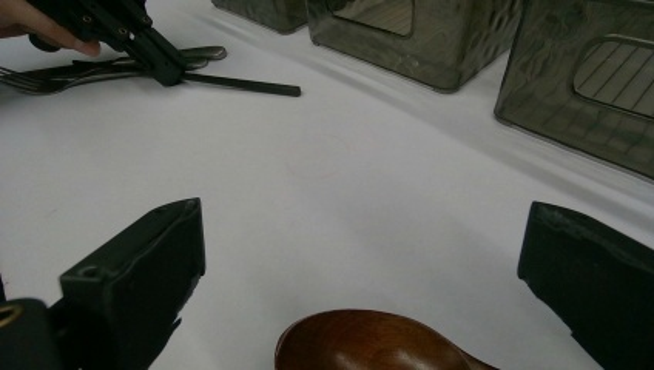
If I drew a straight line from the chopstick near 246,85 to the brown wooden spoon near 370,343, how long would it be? 21.4cm.
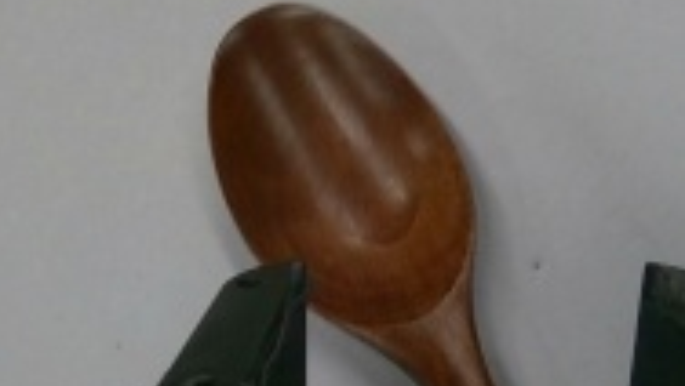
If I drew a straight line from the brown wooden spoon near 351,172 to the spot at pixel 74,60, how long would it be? 8.0cm.
